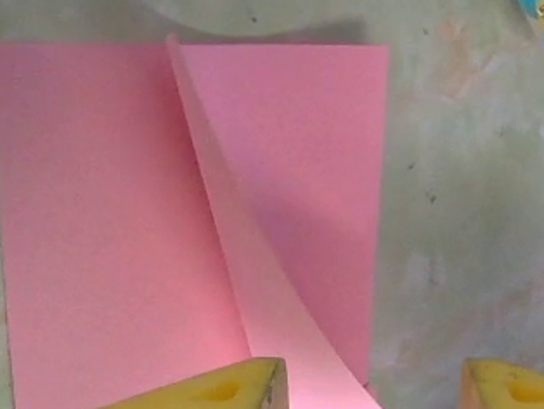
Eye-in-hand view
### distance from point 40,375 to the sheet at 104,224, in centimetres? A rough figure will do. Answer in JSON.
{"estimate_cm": 3}

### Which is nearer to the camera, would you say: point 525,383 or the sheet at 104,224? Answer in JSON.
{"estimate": "point 525,383"}

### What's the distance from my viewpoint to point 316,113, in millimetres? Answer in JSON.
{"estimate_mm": 179}

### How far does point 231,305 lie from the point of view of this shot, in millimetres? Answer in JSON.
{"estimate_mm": 173}

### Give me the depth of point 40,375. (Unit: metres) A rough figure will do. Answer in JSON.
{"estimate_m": 0.15}

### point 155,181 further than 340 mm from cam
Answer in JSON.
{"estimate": false}

